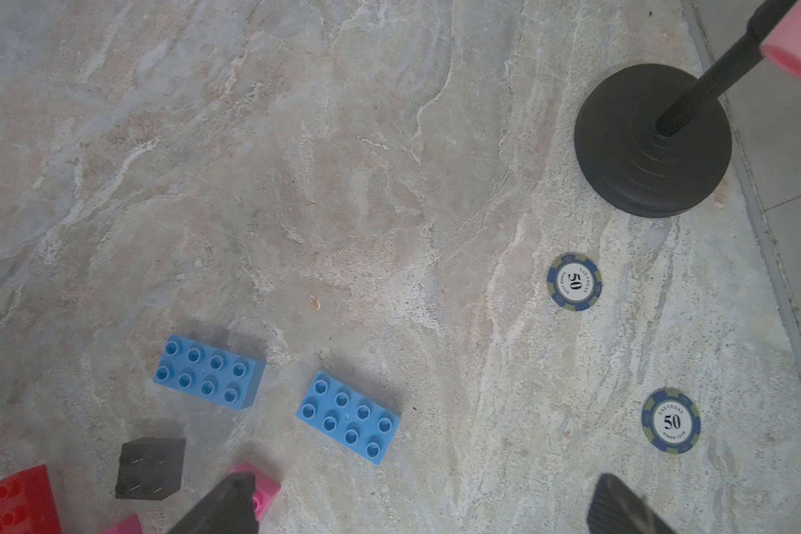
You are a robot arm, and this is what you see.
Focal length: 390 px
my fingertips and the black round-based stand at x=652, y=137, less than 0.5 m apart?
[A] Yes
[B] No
A
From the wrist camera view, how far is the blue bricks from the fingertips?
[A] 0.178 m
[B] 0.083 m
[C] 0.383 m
A
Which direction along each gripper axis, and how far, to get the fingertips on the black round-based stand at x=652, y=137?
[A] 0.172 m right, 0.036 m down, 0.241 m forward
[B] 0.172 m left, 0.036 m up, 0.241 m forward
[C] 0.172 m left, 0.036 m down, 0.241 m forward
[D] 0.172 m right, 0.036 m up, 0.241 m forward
D
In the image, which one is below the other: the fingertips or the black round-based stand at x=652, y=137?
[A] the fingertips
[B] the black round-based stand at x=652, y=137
A
